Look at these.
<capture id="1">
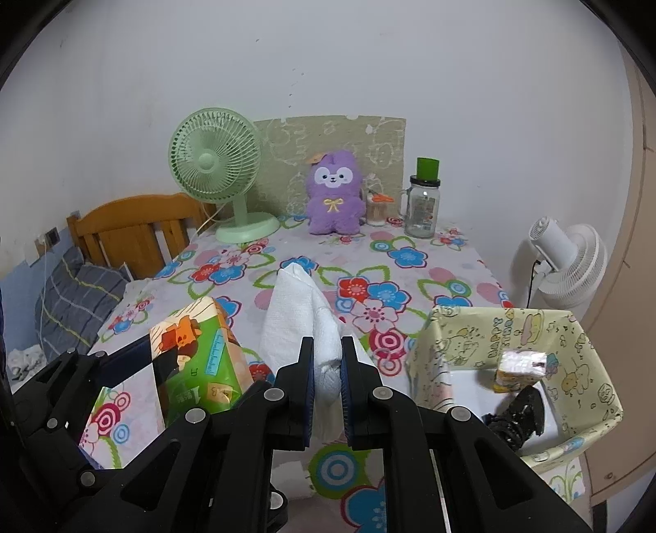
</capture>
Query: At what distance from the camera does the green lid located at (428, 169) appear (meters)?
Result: 0.490
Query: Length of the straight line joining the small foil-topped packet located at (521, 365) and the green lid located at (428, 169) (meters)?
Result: 0.456
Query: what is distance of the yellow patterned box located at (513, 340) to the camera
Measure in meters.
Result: 0.218
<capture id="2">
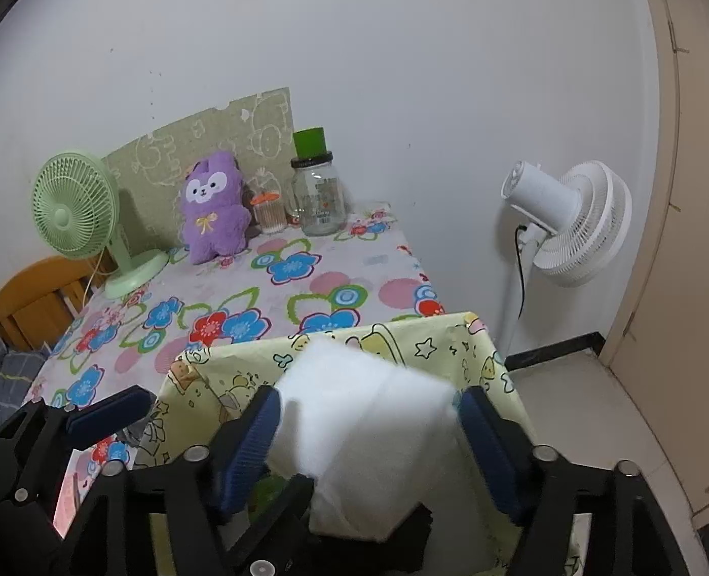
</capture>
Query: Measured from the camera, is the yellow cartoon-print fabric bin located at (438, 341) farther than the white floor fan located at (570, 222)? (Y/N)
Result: N.
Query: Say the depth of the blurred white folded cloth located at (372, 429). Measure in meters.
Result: 0.118
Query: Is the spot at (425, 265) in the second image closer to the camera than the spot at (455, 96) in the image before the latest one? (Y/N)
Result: N.
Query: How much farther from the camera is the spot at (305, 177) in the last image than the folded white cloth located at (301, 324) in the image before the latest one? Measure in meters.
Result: 0.366
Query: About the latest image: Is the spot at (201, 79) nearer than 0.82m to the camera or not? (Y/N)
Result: Y.
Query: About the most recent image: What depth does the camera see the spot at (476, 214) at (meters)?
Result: 0.714
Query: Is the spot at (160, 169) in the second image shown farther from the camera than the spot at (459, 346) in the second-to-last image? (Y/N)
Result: Y.
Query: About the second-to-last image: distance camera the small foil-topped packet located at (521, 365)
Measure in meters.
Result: 0.173
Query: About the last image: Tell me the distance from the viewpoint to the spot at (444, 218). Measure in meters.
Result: 0.714
